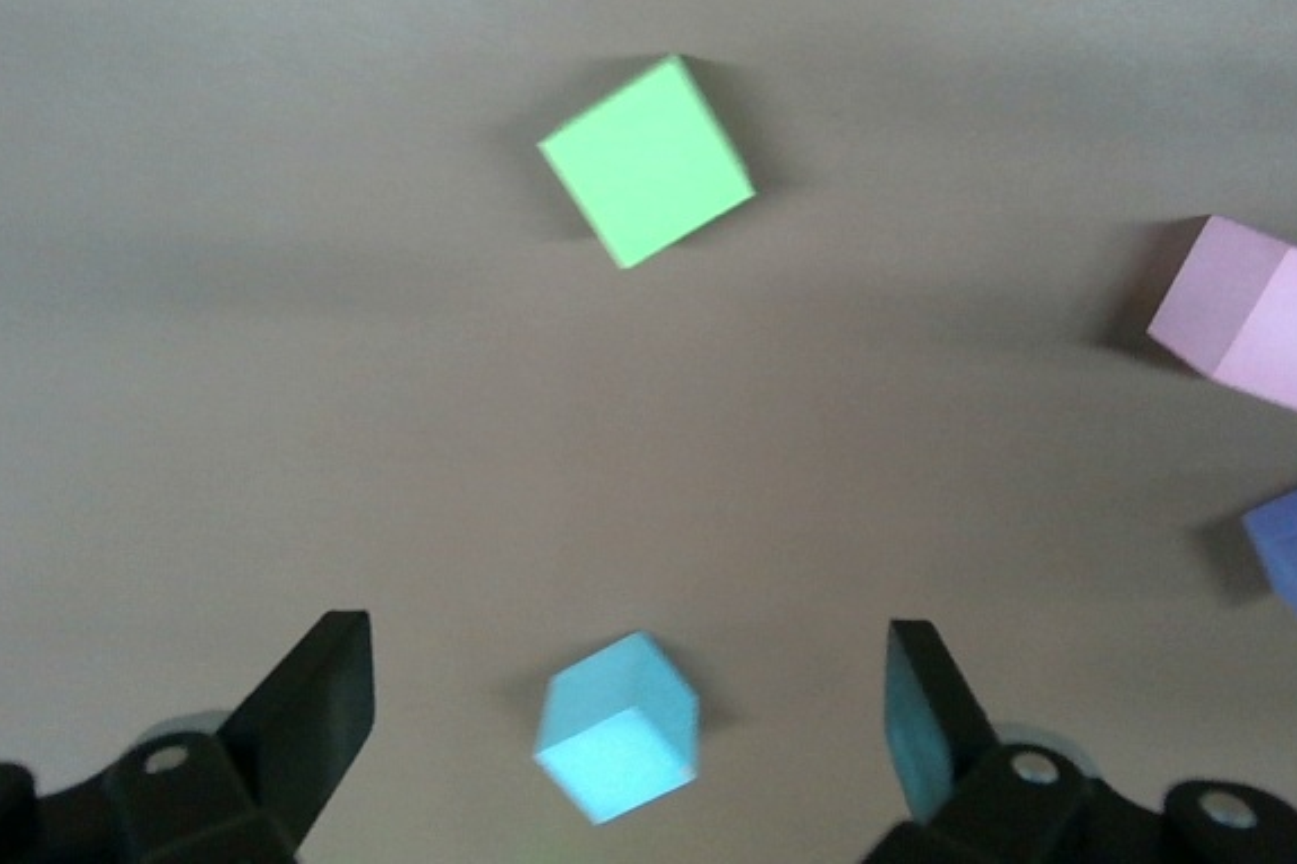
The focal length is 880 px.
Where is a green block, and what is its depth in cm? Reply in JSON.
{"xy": [646, 163], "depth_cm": 34.4}
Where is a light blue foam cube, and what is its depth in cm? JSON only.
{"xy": [616, 745], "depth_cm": 45.0}
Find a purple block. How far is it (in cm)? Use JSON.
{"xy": [1282, 323], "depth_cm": 36.2}
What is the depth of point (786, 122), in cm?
39.7
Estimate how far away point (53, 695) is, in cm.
51.8
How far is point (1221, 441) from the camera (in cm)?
44.7
